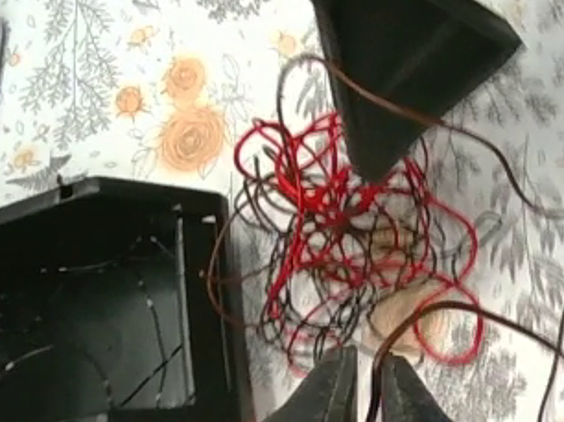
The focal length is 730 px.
distance from camera to the surface at (286, 65)?
[A] 92cm
[B] 43cm
[C] 197cm
Answer: B
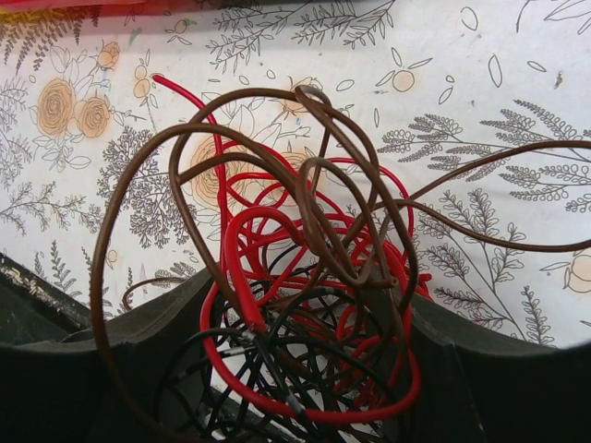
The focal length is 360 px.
distance from camera to the surface at (132, 336)?
[A] 7cm
[B] 5cm
[C] 12cm
[D] 19cm
Answer: A
